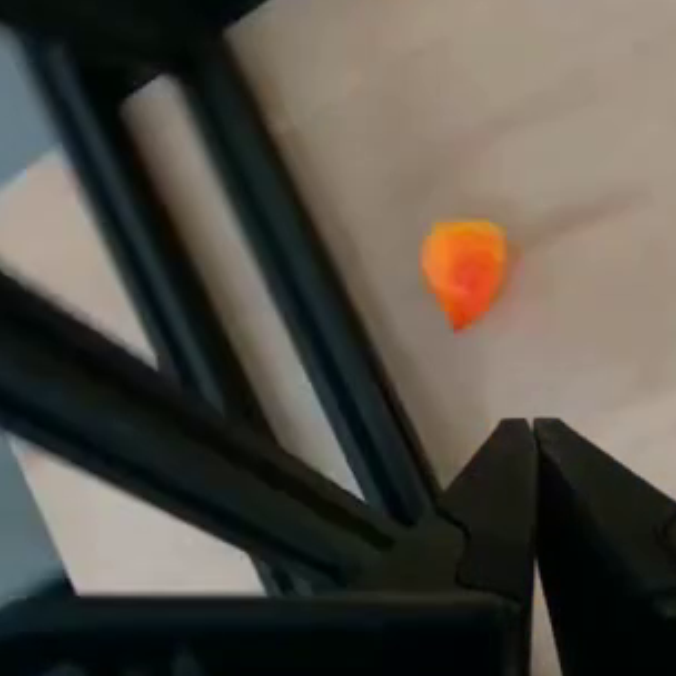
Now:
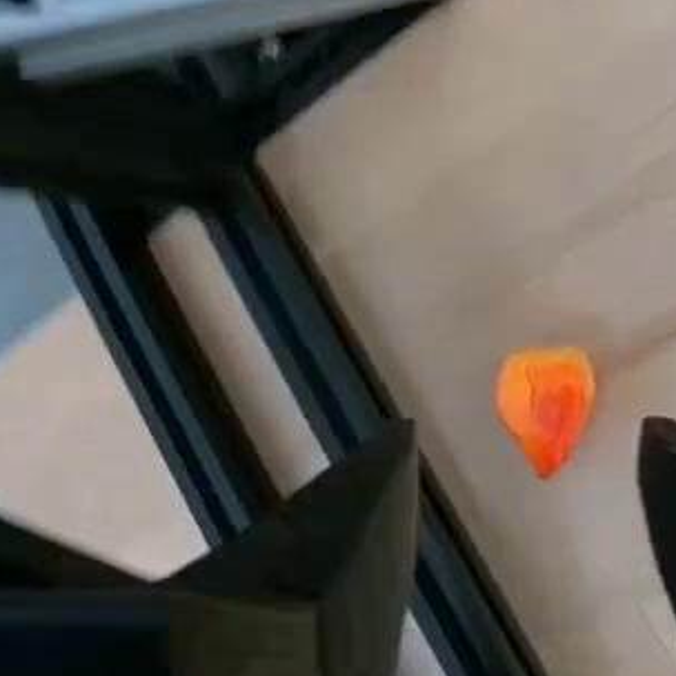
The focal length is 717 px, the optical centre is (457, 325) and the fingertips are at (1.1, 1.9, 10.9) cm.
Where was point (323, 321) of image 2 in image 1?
[279, 185]
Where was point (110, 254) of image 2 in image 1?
[88, 109]
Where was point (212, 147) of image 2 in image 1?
[186, 21]
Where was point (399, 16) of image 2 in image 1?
out of view
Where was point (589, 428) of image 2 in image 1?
[499, 295]
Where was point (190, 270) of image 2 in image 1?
[160, 131]
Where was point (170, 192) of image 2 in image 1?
[146, 53]
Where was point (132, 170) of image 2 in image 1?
[113, 23]
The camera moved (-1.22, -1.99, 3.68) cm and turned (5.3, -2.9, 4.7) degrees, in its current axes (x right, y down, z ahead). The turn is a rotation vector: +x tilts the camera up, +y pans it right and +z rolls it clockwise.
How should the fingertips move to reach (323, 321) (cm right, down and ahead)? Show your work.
In image 1: (279, 185)
Lens distortion: small
With the camera's turn undone = (279, 185) rotated by (-5.3, 2.9, -4.7) degrees = (311, 267)
Shift in y = 267 - 321 = -54 px
Pixels from centre = 267 - 325 = -58 px
Depth = (focal length * move down - pixels from centre * move ahead) / shift = (717 * (-1.99) - (-58) * 3.68) / (-54) = (-1426.83 - (-213.44)) / (-54) = -1213.39 / (-54) = 22.5 cm
Right of the camera = (x - centre x) * depth / focal length = (323 - 457) * 22.5 / 717 = -4.2 cm
Down from the camera = (y - centre y) * depth / focal length = (321 - 325) * 22.5 / 717 = -0.1 cm
Offset = (right, down, depth) - fingertips = (-4.2, -0.1, 22.5) - (1.1, 1.9, 10.9) = (-5.3, -2.0, 11.6) cm
If I closed now, would that point be between the fingertips? no
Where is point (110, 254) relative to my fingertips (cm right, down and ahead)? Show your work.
In image 1: (88, 109)
Lens distortion: small
With the camera's turn undone = (88, 109) rotated by (-5.3, 2.9, -4.7) degrees = (127, 212)
Shift in y = 212 - 254 = -42 px
Pixels from centre = 212 - 325 = -113 px
Depth = (focal length * move down - pixels from centre * move ahead) / shift = (717 * (-1.99) - (-113) * 3.68) / (-42) = (-1426.83 - (-415.84)) / (-42) = -1010.99 / (-42) = 24.1 cm
Right of the camera = (x - centre x) * depth / focal length = (110 - 457) * 24.1 / 717 = -11.7 cm
Down from the camera = (y - centre y) * depth / focal length = (254 - 325) * 24.1 / 717 = -2.4 cm
Offset = (right, down, depth) - fingertips = (-11.7, -2.4, 24.1) - (1.1, 1.9, 10.9) = (-12.8, -4.3, 13.2) cm
If I closed now, would that point be between the fingertips? no
